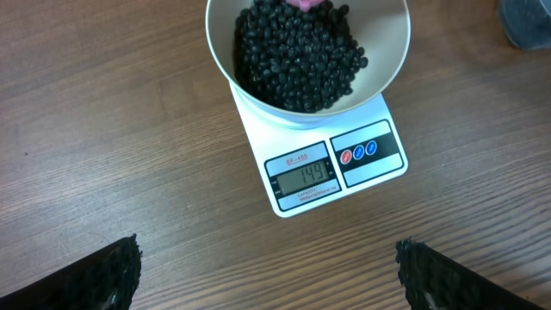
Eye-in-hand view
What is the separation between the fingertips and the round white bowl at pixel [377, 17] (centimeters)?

approx. 25.3 centimetres

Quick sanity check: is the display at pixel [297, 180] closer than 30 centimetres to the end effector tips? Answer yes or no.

yes

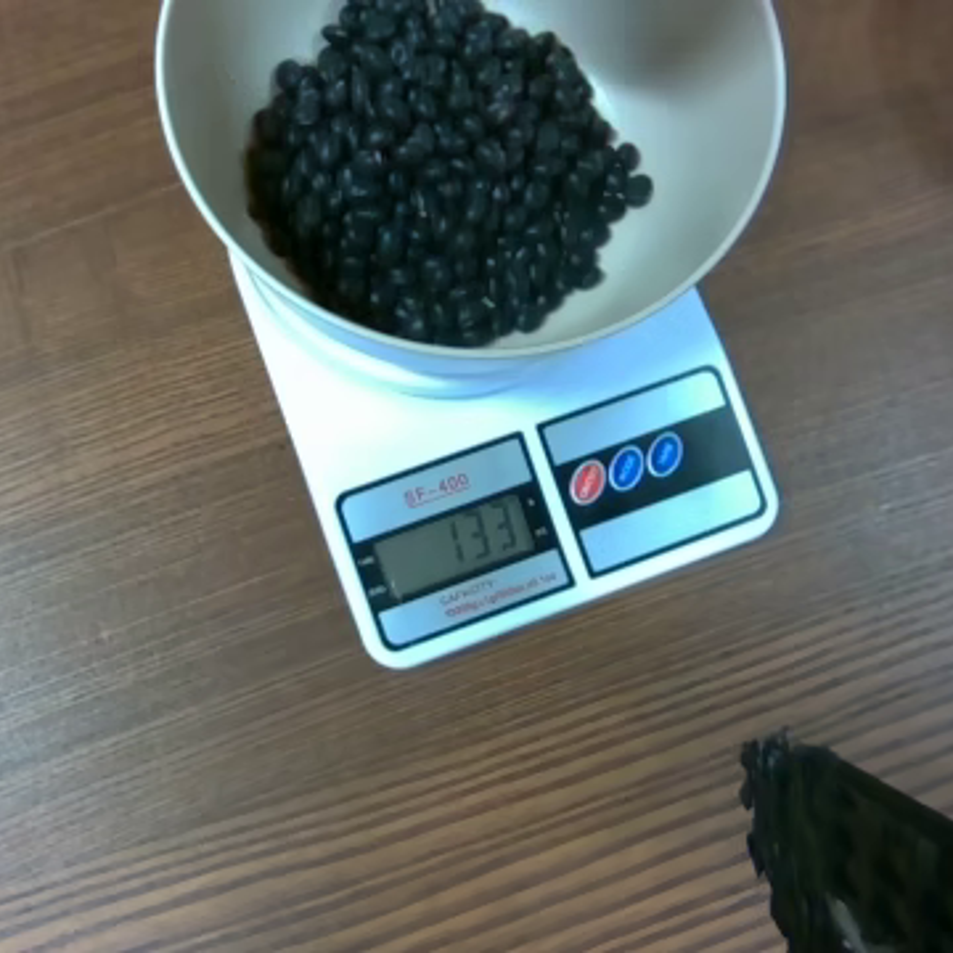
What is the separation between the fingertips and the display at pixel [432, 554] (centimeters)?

approx. 19.4 centimetres

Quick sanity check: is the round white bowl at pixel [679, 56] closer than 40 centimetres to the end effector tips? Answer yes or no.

yes

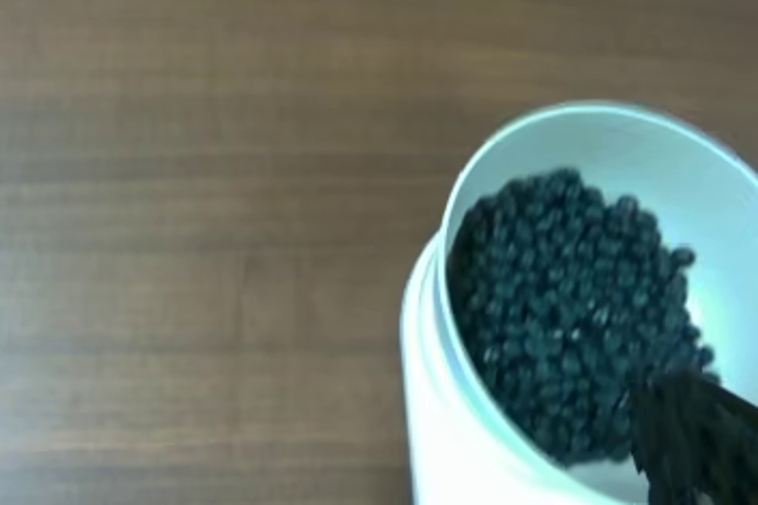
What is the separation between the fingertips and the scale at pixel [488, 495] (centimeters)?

approx. 25.1 centimetres

